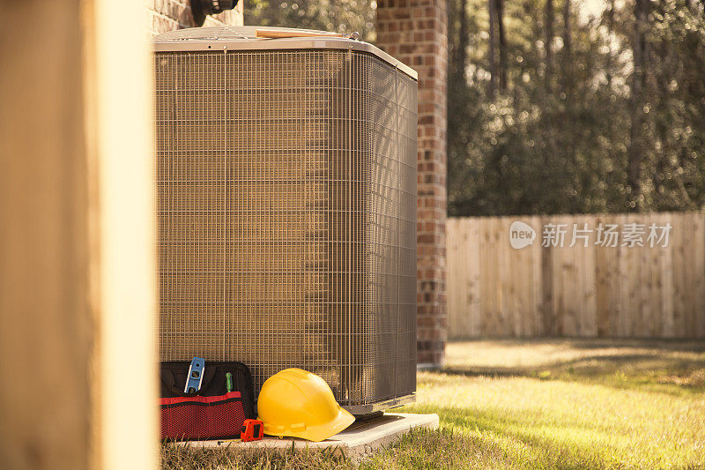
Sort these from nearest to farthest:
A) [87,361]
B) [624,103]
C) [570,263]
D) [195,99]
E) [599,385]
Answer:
[87,361], [195,99], [599,385], [570,263], [624,103]

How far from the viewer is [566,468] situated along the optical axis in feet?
26.6

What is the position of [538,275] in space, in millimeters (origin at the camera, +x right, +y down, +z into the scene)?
(2985, 652, 27359)

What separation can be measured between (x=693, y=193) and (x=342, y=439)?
2809 cm

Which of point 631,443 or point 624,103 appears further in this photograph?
point 624,103

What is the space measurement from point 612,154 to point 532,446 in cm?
3118

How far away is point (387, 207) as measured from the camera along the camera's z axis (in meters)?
8.47

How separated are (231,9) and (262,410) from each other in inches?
155

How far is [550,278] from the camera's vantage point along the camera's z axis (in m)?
27.3

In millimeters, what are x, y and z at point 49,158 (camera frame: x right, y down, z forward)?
(-439, -111, 2463)

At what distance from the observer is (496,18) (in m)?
51.9

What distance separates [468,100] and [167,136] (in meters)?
30.9

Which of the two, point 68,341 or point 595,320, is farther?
point 595,320

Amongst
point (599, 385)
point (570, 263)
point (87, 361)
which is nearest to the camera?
point (87, 361)

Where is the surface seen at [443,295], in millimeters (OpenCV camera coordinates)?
(878, 585, 16359)

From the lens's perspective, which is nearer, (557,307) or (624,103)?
(557,307)

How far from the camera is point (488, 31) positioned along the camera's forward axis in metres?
49.9

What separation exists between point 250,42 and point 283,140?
50 centimetres

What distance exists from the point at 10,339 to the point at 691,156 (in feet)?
109

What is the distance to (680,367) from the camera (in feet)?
57.9

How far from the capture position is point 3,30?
99.7 inches

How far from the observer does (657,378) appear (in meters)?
15.8

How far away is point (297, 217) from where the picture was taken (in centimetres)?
787
